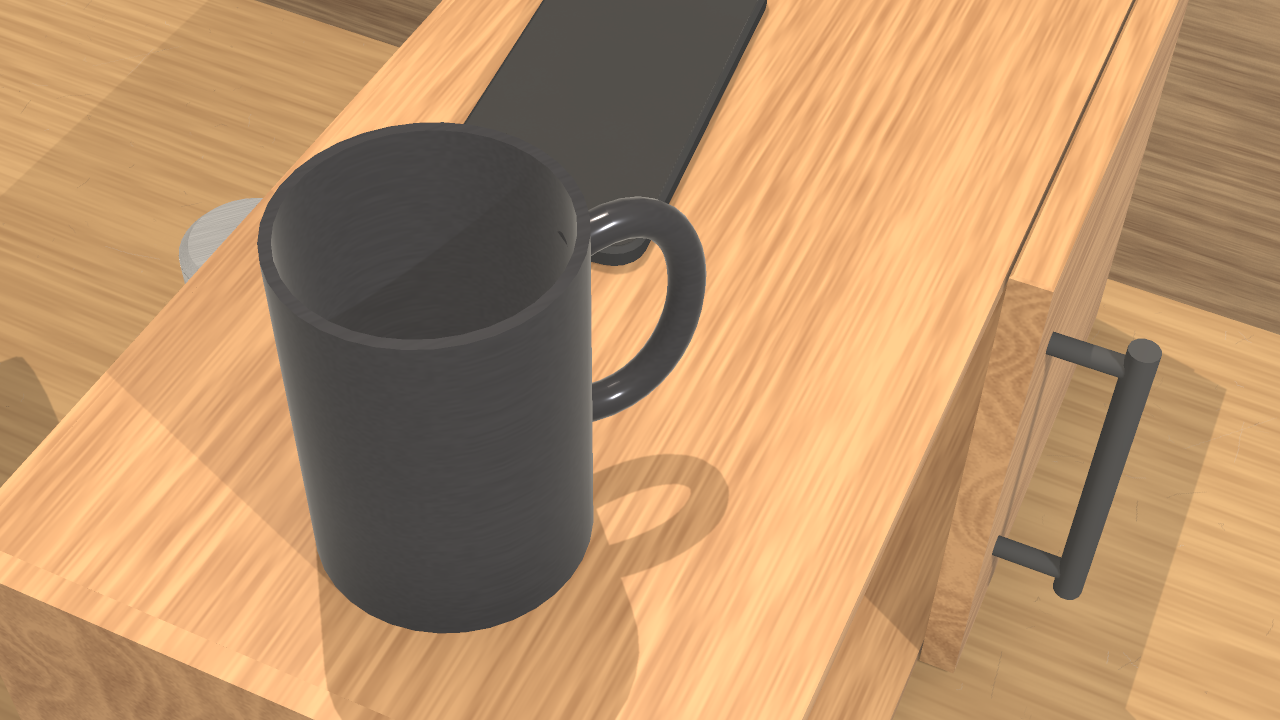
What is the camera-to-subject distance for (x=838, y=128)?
1.919 feet

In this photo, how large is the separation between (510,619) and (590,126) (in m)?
0.186

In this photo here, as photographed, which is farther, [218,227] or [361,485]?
[218,227]

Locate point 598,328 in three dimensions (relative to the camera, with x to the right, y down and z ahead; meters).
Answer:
(-0.012, -0.009, 0.522)

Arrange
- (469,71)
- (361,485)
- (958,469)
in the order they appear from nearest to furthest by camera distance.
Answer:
1. (361,485)
2. (469,71)
3. (958,469)

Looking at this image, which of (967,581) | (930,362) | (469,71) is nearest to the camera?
(930,362)

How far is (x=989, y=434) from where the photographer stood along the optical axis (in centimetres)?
59.0

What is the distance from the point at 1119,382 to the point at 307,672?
29.0cm

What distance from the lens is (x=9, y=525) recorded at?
47.0 centimetres

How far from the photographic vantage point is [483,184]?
43.0cm

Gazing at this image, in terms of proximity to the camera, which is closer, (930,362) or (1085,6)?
(930,362)

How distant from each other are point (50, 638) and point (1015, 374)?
0.301 m

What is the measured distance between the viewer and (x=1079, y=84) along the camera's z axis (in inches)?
23.72

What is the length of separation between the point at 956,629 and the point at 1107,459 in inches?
3.96

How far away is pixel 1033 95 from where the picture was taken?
59.8 cm

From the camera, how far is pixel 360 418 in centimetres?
39.1

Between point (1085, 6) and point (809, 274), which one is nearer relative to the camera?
point (809, 274)

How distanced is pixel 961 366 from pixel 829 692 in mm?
208

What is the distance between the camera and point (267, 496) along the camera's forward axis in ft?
1.567

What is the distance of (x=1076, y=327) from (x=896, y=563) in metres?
0.119

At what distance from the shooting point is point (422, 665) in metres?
0.442

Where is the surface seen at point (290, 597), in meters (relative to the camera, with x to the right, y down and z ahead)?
(-0.090, 0.061, 0.455)

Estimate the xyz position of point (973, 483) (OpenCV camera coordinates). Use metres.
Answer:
(0.115, 0.043, 0.610)
